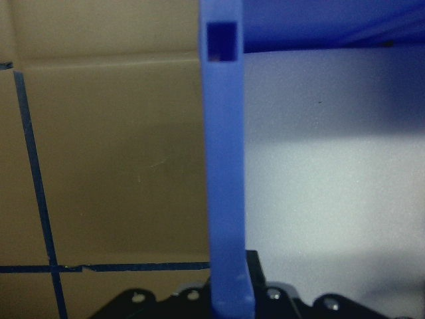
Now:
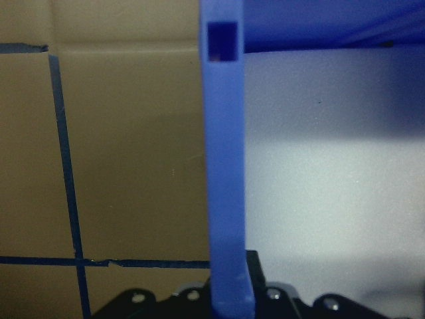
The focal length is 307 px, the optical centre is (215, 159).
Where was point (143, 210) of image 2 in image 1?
[112, 216]
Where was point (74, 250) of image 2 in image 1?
[48, 258]
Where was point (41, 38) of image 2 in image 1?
[4, 55]
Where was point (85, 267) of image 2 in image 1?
[60, 273]
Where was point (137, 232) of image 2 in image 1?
[107, 238]
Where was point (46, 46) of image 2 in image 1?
[11, 63]
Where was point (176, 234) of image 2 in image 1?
[145, 238]
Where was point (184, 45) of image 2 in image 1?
[143, 59]
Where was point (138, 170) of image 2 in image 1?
[105, 178]
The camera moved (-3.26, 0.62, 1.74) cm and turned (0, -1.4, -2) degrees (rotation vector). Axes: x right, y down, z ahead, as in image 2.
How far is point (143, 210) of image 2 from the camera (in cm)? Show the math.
Same point in image 1: (112, 216)
Lens distortion: small
Without the rotation = (112, 216) rotated by (0, 1.4, 2) degrees = (118, 212)
Disparity in x = 118 - 143 = -25 px
Pixels from centre = 118 - 215 = -97 px
Depth = (focal length * move right - pixels from centre * move ahead) / disparity = (307 * (-3.26) - (-97) * 1.74) / (-25) = (-1000.82 - (-168.78)) / (-25) = -832.04 / (-25) = 33.3 cm
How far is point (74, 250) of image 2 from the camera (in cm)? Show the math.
Same point in image 1: (48, 258)
Lens distortion: small
Without the rotation = (48, 258) rotated by (0, 1.4, 2) degrees = (54, 251)
Disparity in x = 54 - 74 = -20 px
Pixels from centre = 54 - 215 = -161 px
Depth = (focal length * move right - pixels from centre * move ahead) / disparity = (307 * (-3.26) - (-161) * 1.74) / (-20) = (-1000.82 - (-280.14)) / (-20) = -720.68 / (-20) = 36.0 cm
